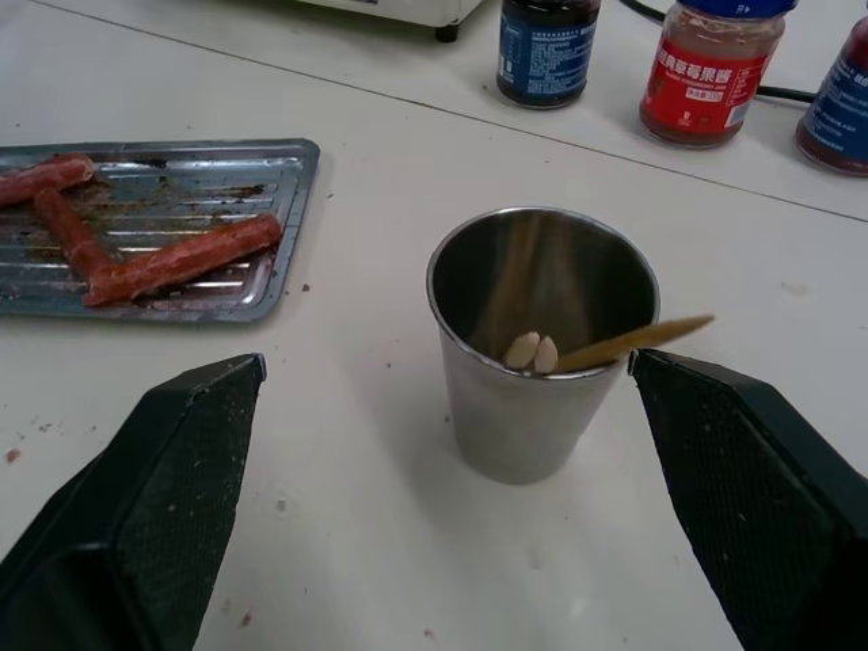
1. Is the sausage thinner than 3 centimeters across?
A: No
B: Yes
B
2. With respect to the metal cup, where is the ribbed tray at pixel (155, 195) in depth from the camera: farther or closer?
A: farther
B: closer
A
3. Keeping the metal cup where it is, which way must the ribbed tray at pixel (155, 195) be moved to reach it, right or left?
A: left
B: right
B
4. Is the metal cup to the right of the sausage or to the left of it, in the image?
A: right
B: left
A
